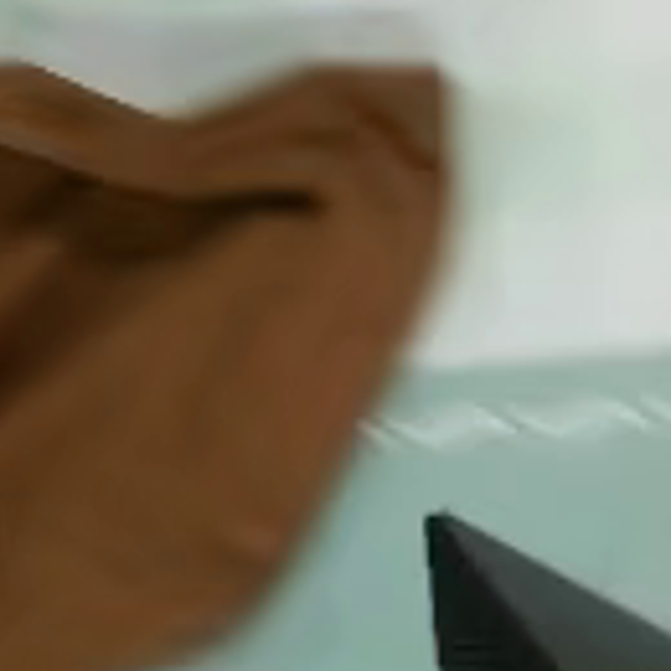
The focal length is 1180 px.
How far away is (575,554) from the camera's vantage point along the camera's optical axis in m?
0.35

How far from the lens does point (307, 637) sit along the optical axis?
0.39 metres

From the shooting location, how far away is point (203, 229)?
0.36m

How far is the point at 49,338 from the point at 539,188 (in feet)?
0.53

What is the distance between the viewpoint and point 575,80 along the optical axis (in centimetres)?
32.5

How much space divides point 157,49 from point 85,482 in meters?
0.14

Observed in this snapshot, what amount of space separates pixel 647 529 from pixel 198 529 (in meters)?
0.14

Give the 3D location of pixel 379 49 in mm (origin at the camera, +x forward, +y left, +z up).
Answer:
(337, -12, 81)

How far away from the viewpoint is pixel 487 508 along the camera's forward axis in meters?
0.36

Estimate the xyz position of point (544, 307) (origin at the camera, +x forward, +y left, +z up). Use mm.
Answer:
(342, -58, 8)

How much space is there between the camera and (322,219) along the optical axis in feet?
1.15

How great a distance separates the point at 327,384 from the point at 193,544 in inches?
2.75

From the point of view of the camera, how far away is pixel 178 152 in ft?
1.17

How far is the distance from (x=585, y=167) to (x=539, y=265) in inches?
1.16

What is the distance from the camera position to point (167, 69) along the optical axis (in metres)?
0.35

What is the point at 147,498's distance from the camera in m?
0.38

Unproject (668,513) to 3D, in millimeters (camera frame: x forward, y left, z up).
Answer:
(344, -92, -49)

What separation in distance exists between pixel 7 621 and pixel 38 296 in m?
0.11
